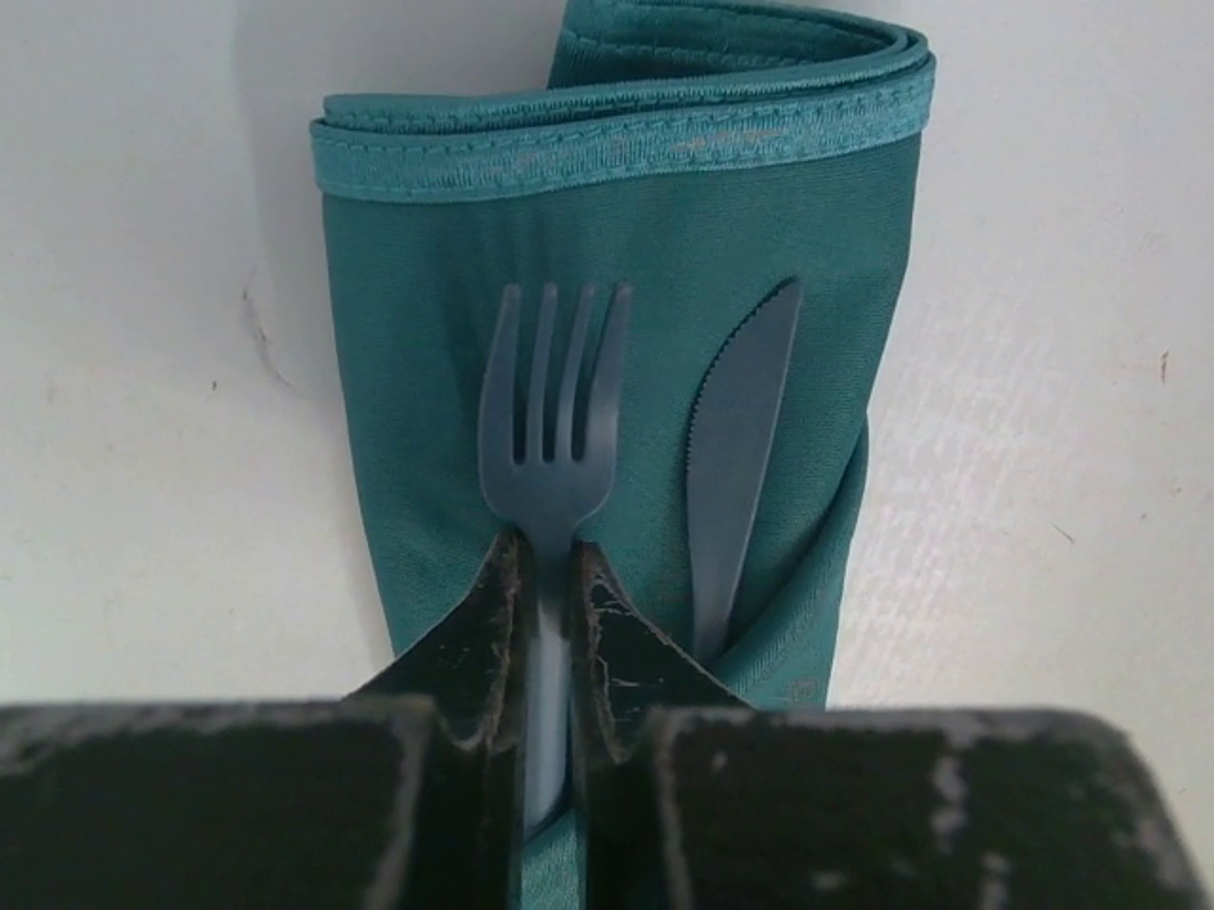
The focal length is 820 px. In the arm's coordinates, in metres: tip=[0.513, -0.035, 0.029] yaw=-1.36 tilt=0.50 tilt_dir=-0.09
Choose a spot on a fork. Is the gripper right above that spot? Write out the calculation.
Fork: pixel (543, 484)
Where the gripper would land: (548, 522)
Offset right in the image ≈ -0.003 m
Offset up in the image ≈ 0.017 m
Image right, in the arm's axes = (cos(yaw), sin(yaw)) = (cos(-1.36), sin(-1.36)) = (0.209, -0.978)
Image up, in the arm's axes = (-sin(yaw), cos(yaw)) = (0.978, 0.209)
Move = offset right × image right + offset up × image up = -0.003 × (0.209, -0.978) + 0.017 × (0.978, 0.209) = (0.016, 0.006) m
Goal = tip + move = (0.513, -0.035) + (0.016, 0.006) = (0.529, -0.029) m
Length of the move = √(0.016² + 0.006²) = 0.017 m
Lined up (within 0.02 m)? 0.017 < 0.02, so yes
